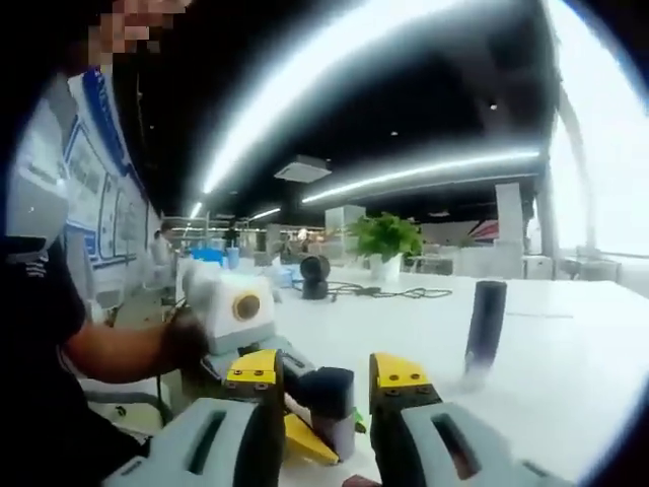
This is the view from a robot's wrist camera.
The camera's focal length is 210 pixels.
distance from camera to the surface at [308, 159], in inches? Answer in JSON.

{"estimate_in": 144.6}

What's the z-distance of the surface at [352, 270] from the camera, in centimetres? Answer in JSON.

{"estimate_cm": 145.3}

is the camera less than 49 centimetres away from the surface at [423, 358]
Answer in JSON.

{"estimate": true}

